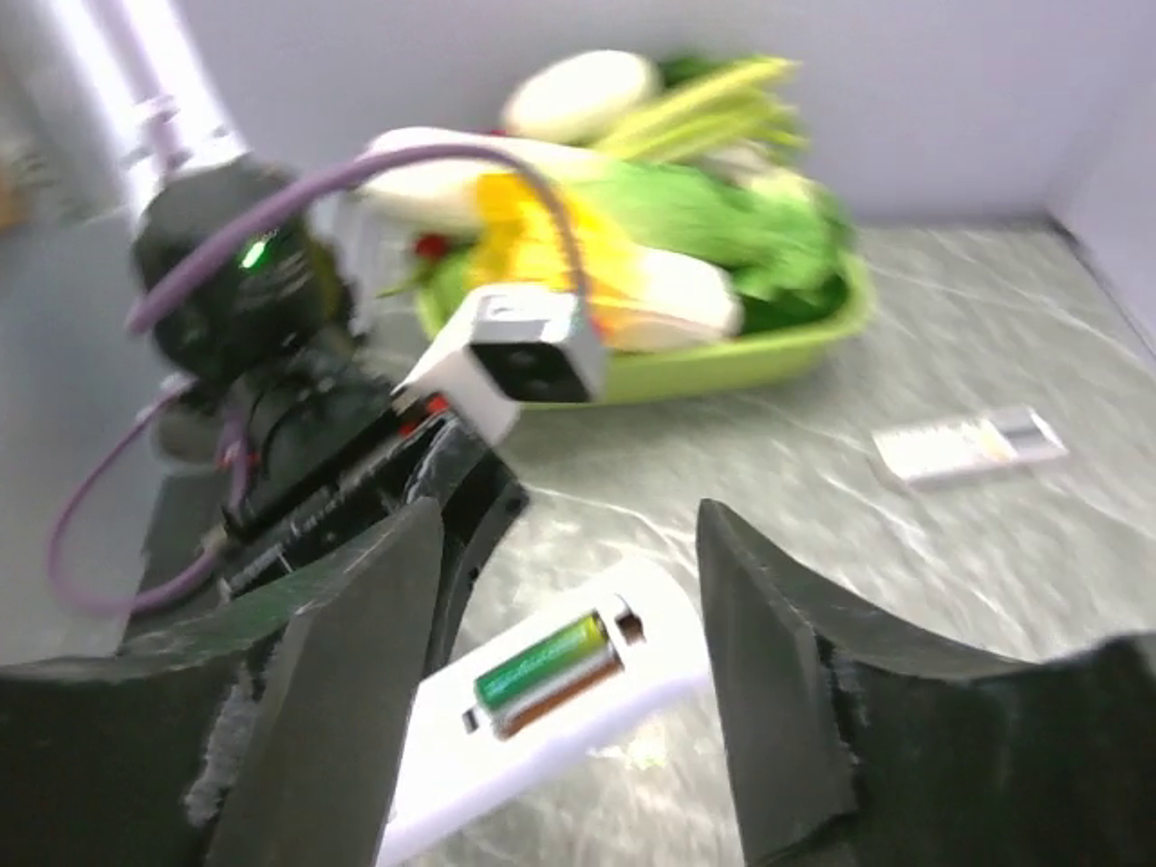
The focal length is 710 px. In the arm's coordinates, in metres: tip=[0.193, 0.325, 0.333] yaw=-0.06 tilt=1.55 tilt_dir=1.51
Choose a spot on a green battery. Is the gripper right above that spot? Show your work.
Green battery: pixel (575, 642)
Going straight down, the gripper lands at: (559, 661)
Gap right in the image ≈ 0.005 m
Gap up in the image ≈ 0.004 m
Image right, in the arm's axes = (cos(yaw), sin(yaw)) = (cos(-0.06), sin(-0.06)) = (0.998, -0.060)
Image up, in the arm's axes = (-sin(yaw), cos(yaw)) = (0.060, 0.998)
Move = gap right × image right + gap up × image up = 0.005 × (0.998, -0.060) + 0.004 × (0.060, 0.998) = (0.005, 0.004) m
Goal = tip + move = (0.193, 0.325) + (0.005, 0.004) = (0.198, 0.329) m
Distance to move = √(0.005² + 0.004²) = 0.006 m
Lined up (within 0.02 m)? 0.006 < 0.02, so yes
